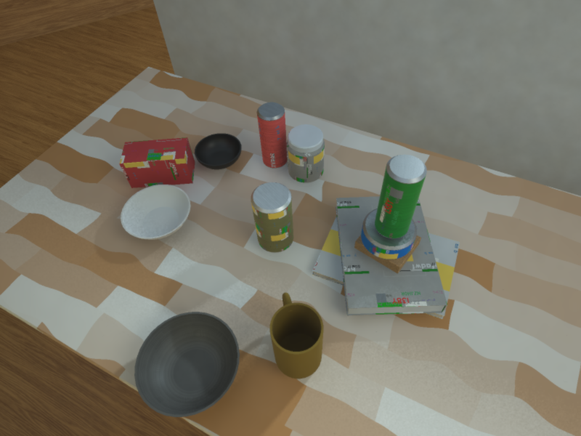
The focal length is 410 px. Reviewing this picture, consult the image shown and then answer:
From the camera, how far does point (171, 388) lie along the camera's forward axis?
1.984 feet

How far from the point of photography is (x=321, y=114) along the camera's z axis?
1.090 metres

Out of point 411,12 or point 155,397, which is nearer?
point 155,397

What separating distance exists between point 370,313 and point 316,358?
0.130 meters

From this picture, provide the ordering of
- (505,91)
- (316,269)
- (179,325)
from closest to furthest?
(179,325) < (316,269) < (505,91)

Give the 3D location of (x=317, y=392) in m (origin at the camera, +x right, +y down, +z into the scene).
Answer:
(0.038, 0.251, 0.599)

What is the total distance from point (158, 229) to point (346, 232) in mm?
351

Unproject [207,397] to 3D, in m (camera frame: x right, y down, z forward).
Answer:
(-0.118, 0.254, 0.587)

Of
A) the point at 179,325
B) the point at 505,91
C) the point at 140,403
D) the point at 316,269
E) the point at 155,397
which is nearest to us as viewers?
the point at 155,397

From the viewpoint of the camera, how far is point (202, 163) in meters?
0.847

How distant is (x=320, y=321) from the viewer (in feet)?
1.814

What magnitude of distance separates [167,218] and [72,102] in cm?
165.8

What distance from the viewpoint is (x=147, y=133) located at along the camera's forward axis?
0.957 metres

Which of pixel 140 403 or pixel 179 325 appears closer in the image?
pixel 179 325

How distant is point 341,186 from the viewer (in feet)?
2.744

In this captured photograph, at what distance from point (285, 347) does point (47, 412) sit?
960 millimetres

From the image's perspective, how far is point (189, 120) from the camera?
979 millimetres

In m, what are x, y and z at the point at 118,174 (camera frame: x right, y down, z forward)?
(-0.366, -0.092, 0.880)

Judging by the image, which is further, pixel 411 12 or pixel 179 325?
pixel 411 12

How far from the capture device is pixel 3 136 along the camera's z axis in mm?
1947

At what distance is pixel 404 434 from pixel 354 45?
0.748 m

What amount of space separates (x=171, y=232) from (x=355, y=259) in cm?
32.7

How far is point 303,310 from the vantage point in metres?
0.581
